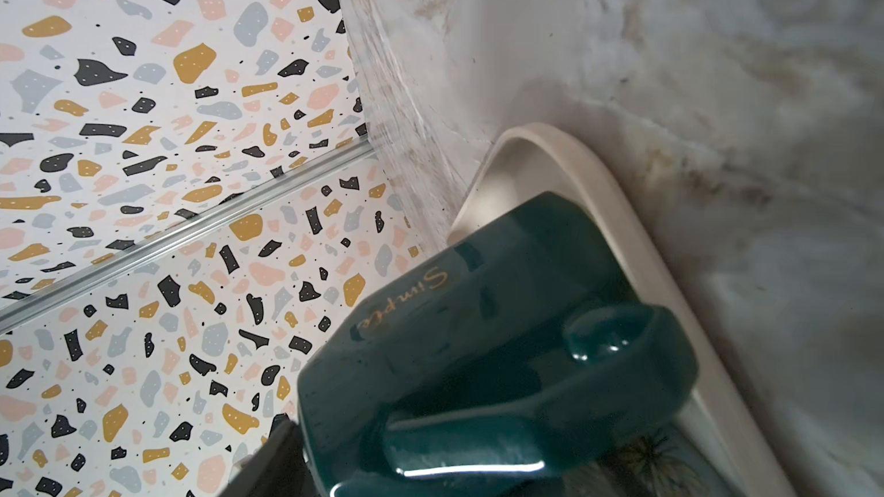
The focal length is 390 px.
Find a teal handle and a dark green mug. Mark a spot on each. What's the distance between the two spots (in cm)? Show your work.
Teal handle: at (620, 390), depth ≈ 8.0 cm
Dark green mug: at (505, 364), depth ≈ 10.5 cm
Offset in the image plane ≈ 1.9 cm
Depth offset = 10.5 - 8.0 = 2.5 cm
Total distance = sqrt(offset in the image plane^2 + depth offset^2) = sqrt(1.9^2 + 2.5^2) = 3.1 cm
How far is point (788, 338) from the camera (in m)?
0.08
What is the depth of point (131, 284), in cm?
77.9
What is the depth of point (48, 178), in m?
0.51
